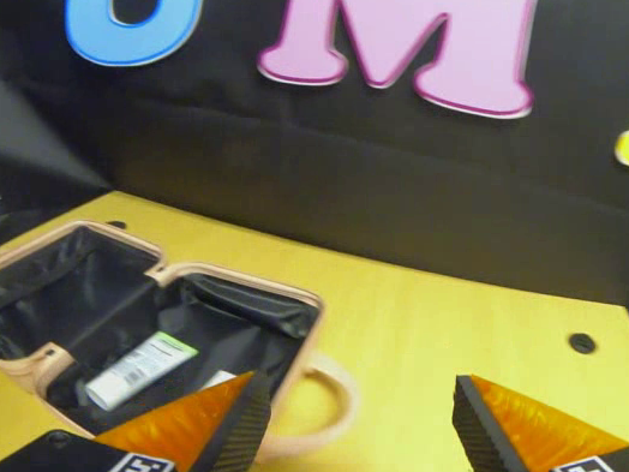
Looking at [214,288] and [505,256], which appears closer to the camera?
[214,288]

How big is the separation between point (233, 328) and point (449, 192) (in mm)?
374

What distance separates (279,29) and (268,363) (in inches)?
19.09

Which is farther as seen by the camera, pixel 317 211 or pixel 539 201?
pixel 317 211

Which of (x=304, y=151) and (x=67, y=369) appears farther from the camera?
(x=304, y=151)

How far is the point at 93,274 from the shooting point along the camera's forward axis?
460mm

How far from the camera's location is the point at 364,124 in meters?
0.507

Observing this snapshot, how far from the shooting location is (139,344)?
16.46 inches

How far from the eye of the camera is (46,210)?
71.2 cm

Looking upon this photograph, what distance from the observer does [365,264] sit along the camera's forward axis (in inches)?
26.35

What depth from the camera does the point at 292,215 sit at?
0.646 metres

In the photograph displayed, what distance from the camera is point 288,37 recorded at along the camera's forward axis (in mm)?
452

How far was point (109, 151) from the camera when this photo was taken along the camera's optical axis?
2.201ft

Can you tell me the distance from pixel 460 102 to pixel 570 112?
0.160m

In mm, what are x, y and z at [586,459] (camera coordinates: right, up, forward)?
(68, -69, 65)

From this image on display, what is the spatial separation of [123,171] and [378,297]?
554 mm

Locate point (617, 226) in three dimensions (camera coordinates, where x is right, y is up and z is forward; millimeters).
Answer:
(483, 10, 478)
